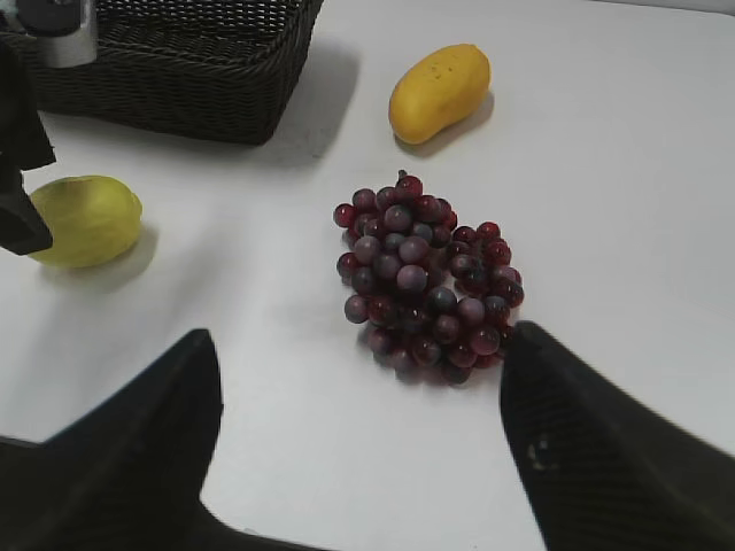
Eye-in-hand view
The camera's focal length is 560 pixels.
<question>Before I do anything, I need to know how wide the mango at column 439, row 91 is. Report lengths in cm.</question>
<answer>5.5 centimeters</answer>
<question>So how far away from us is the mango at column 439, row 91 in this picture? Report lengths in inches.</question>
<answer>16.5 inches, roughly.</answer>
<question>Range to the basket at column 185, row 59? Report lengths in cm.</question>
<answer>The camera is 38.5 centimeters from the basket at column 185, row 59.</answer>
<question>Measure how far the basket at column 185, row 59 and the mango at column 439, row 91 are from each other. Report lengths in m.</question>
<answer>It's about 0.180 meters.</answer>
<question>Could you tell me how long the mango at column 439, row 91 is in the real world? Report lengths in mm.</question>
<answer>Looks like 91 millimeters.</answer>
